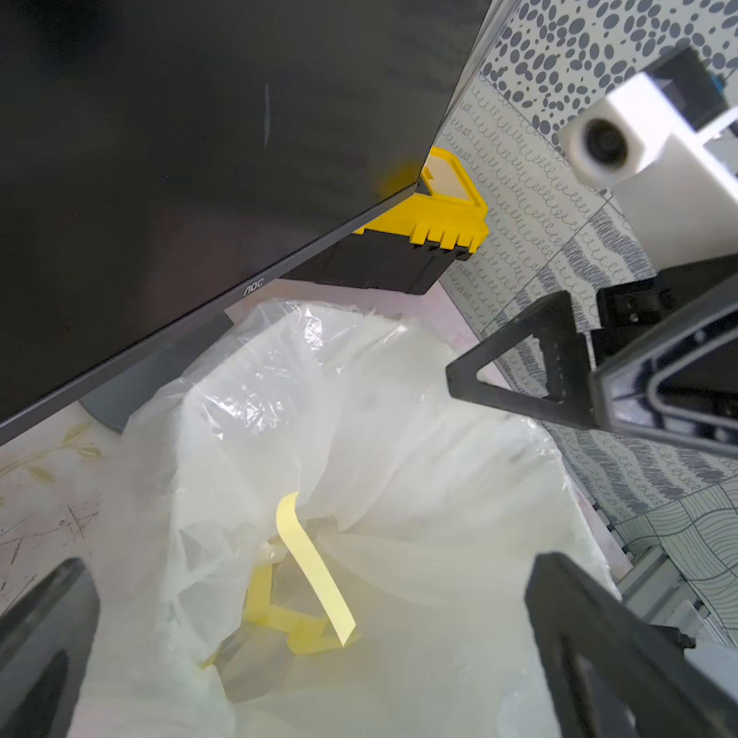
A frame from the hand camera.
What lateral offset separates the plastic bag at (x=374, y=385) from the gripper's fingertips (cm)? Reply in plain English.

The side offset from the fingertips to the plastic bag at (x=374, y=385) works out to 3.9 cm right.

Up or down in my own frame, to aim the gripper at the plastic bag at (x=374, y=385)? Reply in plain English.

For pointing at the plastic bag at (x=374, y=385), the required vertical shift in the end effector's frame is down.

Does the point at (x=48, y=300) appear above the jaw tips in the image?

Yes.

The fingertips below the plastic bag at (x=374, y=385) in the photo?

Yes.

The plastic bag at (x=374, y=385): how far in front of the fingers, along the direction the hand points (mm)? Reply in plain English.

The remaining forward travel before the fingers are even with the plastic bag at (x=374, y=385) is 182 mm.

